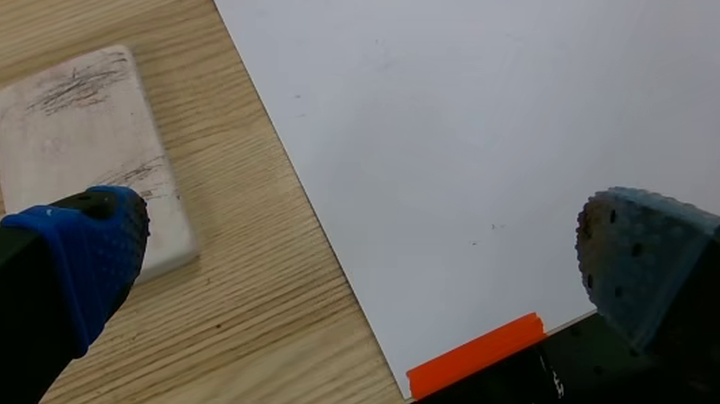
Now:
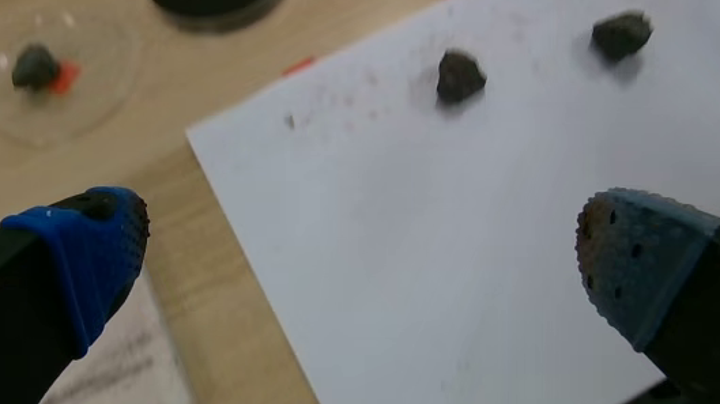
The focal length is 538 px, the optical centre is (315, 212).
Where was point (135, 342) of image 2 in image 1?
[132, 173]
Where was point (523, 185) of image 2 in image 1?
[573, 50]
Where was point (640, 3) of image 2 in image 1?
out of view
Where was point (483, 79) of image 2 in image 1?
out of view
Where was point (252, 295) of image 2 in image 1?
[266, 142]
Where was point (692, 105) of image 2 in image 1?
out of view
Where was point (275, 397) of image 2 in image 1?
[286, 246]
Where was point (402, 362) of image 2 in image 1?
[429, 219]
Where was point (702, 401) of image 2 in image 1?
on the gripper
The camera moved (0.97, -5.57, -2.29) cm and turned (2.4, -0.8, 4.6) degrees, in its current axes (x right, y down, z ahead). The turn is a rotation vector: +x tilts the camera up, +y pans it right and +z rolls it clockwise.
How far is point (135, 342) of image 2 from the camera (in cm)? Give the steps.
Same point in image 1: (132, 173)
Lens distortion: small
With the camera's turn undone = (132, 173) rotated by (-2.4, 0.8, -4.6) degrees = (139, 210)
Disparity in y = 210 - 342 = -132 px
Pixels from centre = 210 - 212 = -2 px
Depth = (focal length · move down - pixels from centre · move ahead) / disparity = (538 · (-5.57) - (-2) · (-2.29)) / (-132) = (-2996.66 - 4.58) / (-132) = -3001.24 / (-132) = 22.7 cm
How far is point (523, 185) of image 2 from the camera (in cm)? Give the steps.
Same point in image 1: (573, 50)
Lens distortion: small
With the camera's turn undone = (573, 50) rotated by (-2.4, 0.8, -4.6) degrees = (566, 53)
Disparity in y = 53 - 185 = -132 px
Pixels from centre = 53 - 212 = -159 px
Depth = (focal length · move down - pixels from centre · move ahead) / disparity = (538 · (-5.57) - (-159) · (-2.29)) / (-132) = (-2996.66 - 364.11) / (-132) = -3360.77 / (-132) = 25.5 cm
